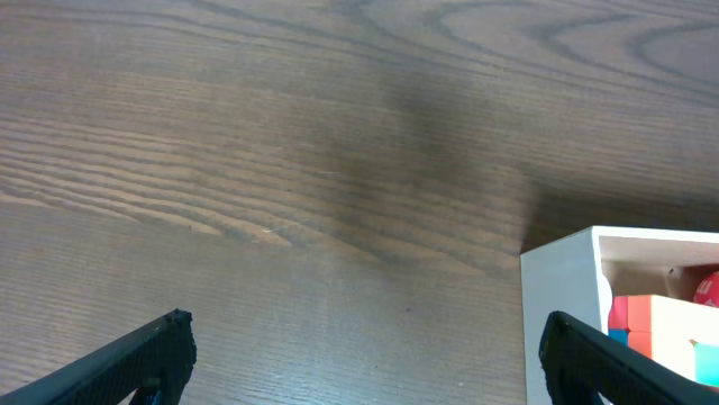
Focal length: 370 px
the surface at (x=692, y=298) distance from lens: 29 cm
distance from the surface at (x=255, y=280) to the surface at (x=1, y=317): 20 cm
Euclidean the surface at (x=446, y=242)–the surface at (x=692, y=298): 20 cm
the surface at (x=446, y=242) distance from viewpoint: 30 cm
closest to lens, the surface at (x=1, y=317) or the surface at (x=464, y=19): the surface at (x=1, y=317)
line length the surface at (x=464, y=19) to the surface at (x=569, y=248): 26 cm
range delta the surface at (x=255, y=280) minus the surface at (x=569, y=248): 7 cm
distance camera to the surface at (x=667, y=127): 33 cm
